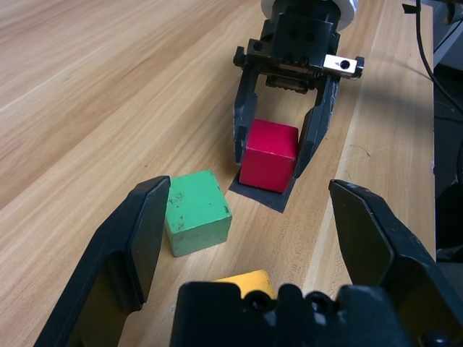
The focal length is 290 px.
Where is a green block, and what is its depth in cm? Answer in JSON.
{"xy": [198, 216], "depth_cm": 17.9}
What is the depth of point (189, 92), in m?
0.313
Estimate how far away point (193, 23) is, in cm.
41.1
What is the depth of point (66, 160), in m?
0.241
